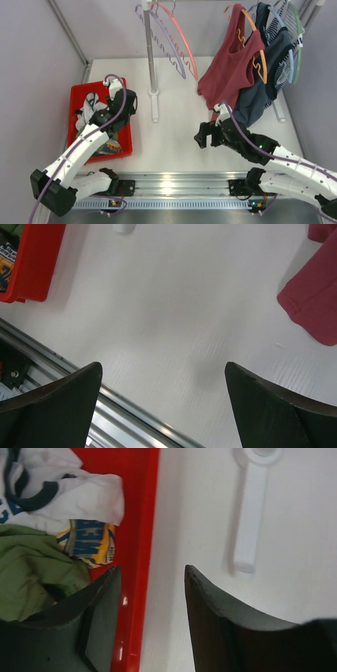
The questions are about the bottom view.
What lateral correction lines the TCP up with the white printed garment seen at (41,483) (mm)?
Roughly 139 millimeters left.
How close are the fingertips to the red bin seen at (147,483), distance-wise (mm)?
Around 149 millimeters, I'd say.
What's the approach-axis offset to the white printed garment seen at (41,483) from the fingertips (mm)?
166 millimeters along the approach axis.
